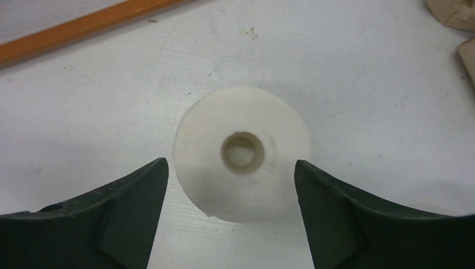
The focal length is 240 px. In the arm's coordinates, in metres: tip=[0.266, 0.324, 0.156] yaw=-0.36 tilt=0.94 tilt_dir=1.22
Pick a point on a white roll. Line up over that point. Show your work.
White roll: pixel (241, 138)
Spot straight below the gripper: (232, 160)
Error right in the picture ≈ 0.007 m
Error up in the picture ≈ 0.018 m
Picture right, in the arm's axes = (cos(yaw), sin(yaw)) = (cos(-0.36), sin(-0.36)) = (0.936, -0.352)
Picture up, in the arm's axes = (-sin(yaw), cos(yaw)) = (0.352, 0.936)
Move = error right × picture right + error up × picture up = 0.007 × (0.936, -0.352) + 0.018 × (0.352, 0.936) = (0.013, 0.014) m
Target = tip + move = (0.266, 0.324) + (0.013, 0.014) = (0.279, 0.338) m
Distance to move = √(0.013² + 0.014²) = 0.019 m
Already lined up (within 0.02 m)? 0.019 < 0.02, so yes
